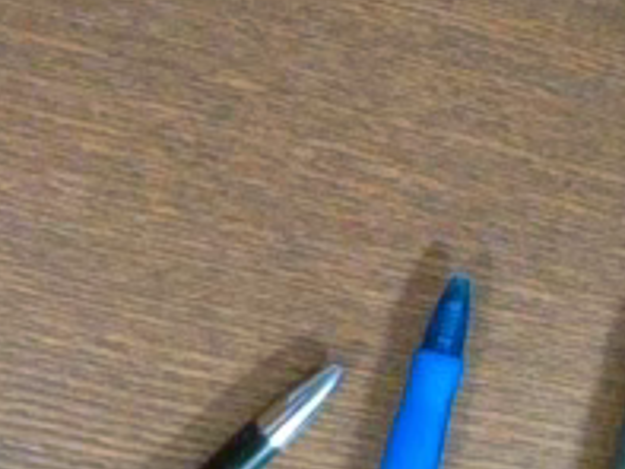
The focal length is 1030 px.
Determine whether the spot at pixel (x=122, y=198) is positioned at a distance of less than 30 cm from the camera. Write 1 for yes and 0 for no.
1
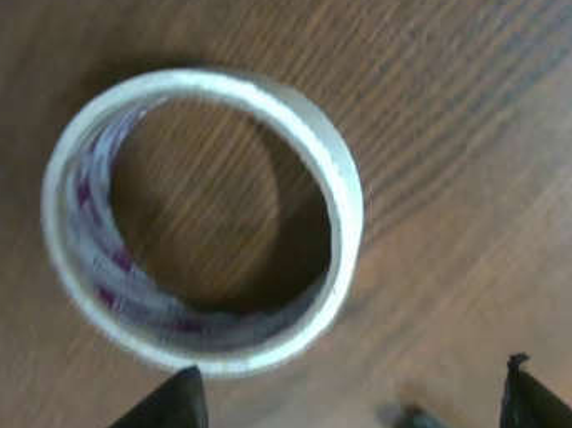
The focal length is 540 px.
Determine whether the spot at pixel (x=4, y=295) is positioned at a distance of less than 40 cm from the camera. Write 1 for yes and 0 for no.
1
